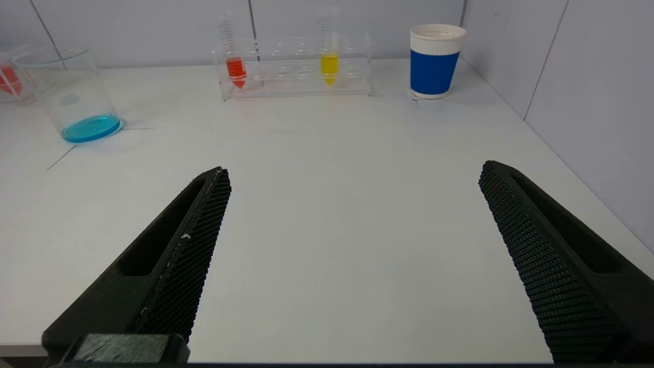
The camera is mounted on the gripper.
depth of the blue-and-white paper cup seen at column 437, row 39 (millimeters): 440
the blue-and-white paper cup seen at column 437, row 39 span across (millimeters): 63
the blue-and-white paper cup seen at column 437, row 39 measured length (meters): 0.108
